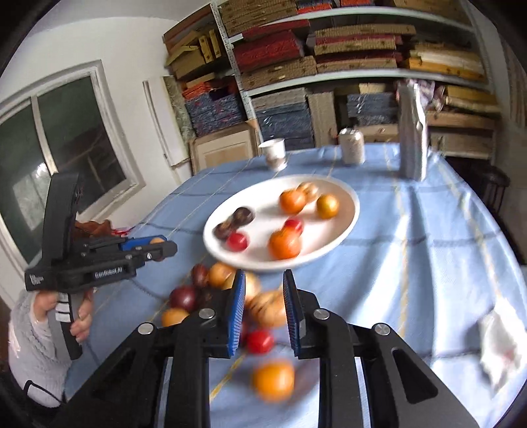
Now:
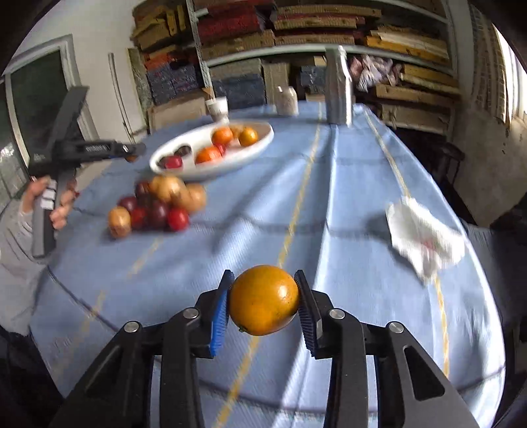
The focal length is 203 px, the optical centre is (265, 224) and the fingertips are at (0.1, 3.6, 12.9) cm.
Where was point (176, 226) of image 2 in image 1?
[258, 348]
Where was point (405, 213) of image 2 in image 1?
[496, 324]
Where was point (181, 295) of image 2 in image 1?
out of view
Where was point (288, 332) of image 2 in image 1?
out of view
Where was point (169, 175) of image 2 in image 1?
[234, 266]
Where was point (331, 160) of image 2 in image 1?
[429, 249]
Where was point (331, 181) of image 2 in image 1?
[436, 286]
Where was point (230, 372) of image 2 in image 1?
out of view
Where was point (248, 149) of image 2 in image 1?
[333, 231]
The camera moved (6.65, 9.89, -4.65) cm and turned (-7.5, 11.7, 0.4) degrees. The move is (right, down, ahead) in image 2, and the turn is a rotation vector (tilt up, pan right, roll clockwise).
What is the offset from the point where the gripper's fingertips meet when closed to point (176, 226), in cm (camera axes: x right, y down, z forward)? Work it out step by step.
Same point in image 1: (258, 348)
Lens distortion: too large to triangulate
Depth ≈ 22.4 cm
Right of the camera ≈ -10.5 cm
Down from the camera ≈ 0.2 cm
From the fingertips = (right, down, depth) − fingertips = (-10.5, 0.2, 22.4) − (0.1, 3.6, 12.9) = (-10.6, -3.4, 9.5) cm
Between the fingers? no
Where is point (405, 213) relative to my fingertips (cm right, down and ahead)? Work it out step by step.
Same point in image 1: (496, 324)
Lens distortion: too large to triangulate
Depth ≈ 17.4 cm
Right of the camera ≈ 14.6 cm
Down from the camera ≈ -1.2 cm
From the fingertips = (right, down, depth) − fingertips = (14.6, -1.2, 17.4) − (0.1, 3.6, 12.9) = (14.5, -4.8, 4.5) cm
Between the fingers? no
